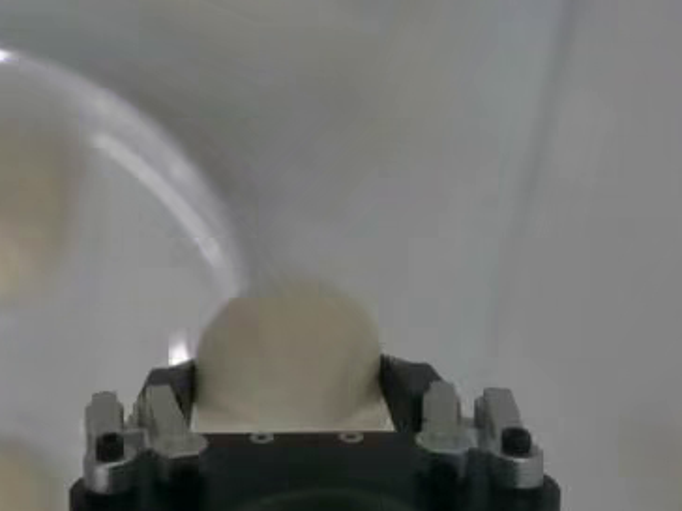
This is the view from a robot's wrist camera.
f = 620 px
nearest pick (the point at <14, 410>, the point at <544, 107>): The point at <14, 410>.
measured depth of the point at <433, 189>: 45 centimeters.
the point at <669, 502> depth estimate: 60 centimeters.
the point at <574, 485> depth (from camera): 54 centimeters.
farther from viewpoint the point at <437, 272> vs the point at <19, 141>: The point at <437, 272>.
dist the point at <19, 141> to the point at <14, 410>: 15 centimeters.
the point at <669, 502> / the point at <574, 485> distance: 12 centimeters.
